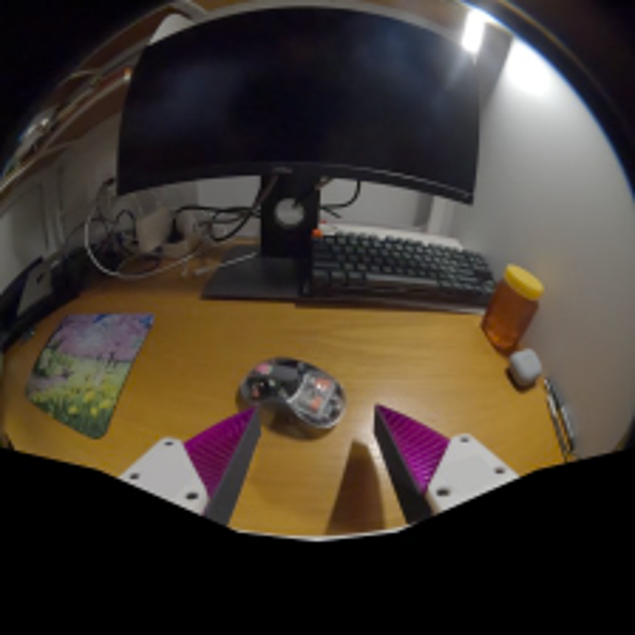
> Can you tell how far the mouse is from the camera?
around 8 inches
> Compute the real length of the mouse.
around 4 inches
